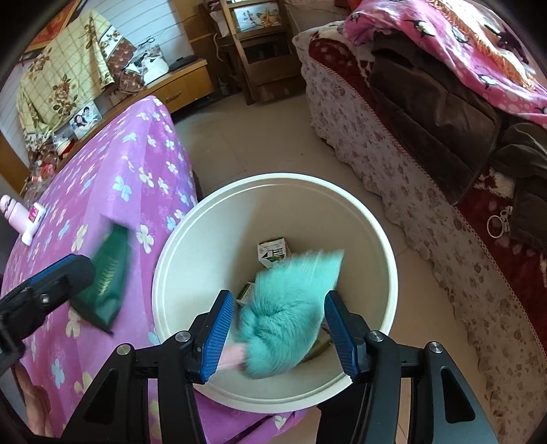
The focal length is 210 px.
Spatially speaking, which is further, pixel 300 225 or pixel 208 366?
pixel 300 225

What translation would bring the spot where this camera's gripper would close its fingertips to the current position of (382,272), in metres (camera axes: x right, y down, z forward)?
(0.102, -0.008, 0.055)

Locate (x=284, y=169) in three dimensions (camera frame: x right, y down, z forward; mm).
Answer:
(33, -283, 775)

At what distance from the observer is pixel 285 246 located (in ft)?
1.161

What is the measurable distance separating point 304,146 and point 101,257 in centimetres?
83.7

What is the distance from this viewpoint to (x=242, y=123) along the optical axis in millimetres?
1027

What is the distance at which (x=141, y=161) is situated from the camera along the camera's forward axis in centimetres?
29.3

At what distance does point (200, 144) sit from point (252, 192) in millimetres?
945

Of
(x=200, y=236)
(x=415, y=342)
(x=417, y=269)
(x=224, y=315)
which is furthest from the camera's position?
(x=417, y=269)

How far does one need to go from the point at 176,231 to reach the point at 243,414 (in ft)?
0.781

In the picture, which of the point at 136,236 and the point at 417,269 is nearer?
the point at 136,236

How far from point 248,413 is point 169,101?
1.514 metres

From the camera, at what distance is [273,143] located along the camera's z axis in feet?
2.851

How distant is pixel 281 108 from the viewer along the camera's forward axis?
3.402 feet

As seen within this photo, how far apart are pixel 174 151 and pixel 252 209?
38.5 cm

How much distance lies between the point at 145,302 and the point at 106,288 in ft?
0.192

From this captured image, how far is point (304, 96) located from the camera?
1.069 meters

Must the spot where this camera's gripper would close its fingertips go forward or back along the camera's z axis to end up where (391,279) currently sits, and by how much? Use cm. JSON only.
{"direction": "forward", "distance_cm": 4.0}

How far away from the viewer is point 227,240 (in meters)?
0.322

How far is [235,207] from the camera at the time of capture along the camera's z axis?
0.283 metres

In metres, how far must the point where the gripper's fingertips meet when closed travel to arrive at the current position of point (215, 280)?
0.233

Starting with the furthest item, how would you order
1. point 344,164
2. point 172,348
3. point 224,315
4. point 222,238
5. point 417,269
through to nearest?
point 344,164 → point 417,269 → point 222,238 → point 224,315 → point 172,348

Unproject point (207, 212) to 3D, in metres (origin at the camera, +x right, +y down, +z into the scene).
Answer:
(-0.089, -0.039, 0.265)

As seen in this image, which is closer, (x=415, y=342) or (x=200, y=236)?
(x=200, y=236)

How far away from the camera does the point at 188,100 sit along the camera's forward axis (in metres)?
1.060

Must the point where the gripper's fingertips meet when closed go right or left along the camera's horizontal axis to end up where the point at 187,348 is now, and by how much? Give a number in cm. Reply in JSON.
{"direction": "left", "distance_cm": 3.5}

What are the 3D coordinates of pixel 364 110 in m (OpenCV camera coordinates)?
(0.211, -0.317, 0.398)
